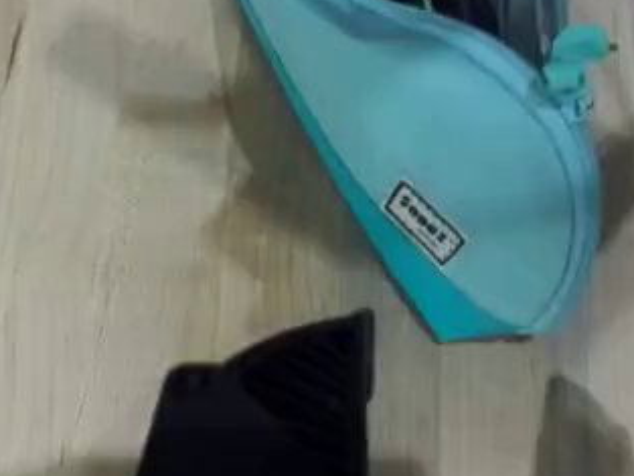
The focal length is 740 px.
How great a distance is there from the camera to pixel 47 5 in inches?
13.21

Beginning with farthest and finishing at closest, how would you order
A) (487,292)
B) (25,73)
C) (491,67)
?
(25,73) → (487,292) → (491,67)

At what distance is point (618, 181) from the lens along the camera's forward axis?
0.337 metres

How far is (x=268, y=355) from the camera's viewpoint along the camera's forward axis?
0.172 m

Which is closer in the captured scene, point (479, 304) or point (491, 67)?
point (491, 67)

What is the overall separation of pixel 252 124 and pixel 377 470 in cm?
15.5

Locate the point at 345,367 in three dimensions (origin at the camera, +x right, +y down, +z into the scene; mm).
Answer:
(7, 30, 169)

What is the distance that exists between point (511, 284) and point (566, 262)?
2.2 cm

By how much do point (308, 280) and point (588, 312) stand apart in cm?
12.2

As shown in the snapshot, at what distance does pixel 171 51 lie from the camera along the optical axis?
0.334 meters

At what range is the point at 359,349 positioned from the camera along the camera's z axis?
174mm

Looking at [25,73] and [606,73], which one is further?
[606,73]

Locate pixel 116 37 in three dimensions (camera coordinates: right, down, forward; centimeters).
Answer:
(-8.5, -8.5, 33.3)

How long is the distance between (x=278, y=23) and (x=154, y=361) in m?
0.132

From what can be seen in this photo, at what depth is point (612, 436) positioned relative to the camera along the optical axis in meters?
0.290

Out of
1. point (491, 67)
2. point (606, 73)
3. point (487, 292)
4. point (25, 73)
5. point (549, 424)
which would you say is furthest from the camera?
point (606, 73)

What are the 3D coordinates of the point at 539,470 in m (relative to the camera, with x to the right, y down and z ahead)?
(0.089, 0.092, 0.281)

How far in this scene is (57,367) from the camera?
0.908 ft

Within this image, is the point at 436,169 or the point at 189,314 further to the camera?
the point at 189,314

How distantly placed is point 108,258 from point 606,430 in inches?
8.35

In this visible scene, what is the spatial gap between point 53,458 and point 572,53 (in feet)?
0.732

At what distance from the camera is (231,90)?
0.331m

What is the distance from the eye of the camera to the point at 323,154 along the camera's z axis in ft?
0.965
